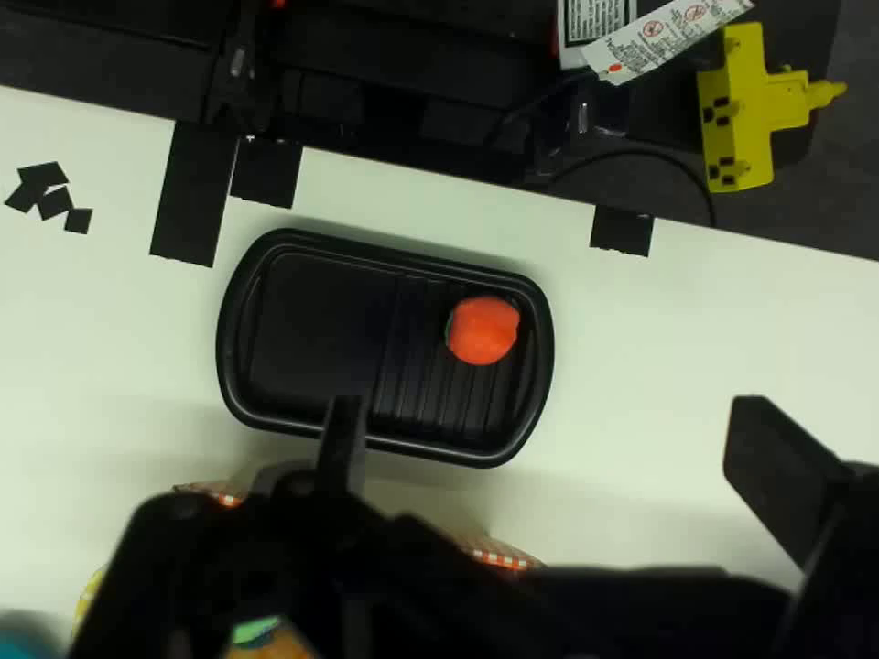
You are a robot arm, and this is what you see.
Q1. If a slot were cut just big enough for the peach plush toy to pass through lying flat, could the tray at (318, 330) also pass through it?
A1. no

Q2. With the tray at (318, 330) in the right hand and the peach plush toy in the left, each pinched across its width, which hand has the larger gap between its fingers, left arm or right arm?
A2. right arm

